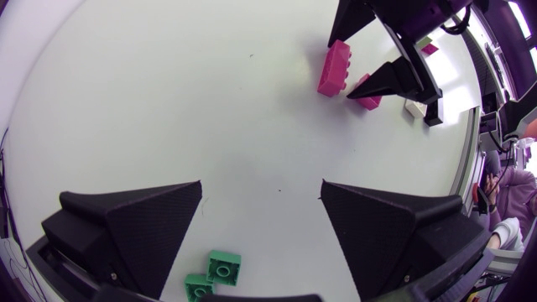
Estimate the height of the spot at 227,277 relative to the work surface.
17 mm
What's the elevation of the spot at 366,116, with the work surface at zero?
0 mm
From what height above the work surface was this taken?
194 mm
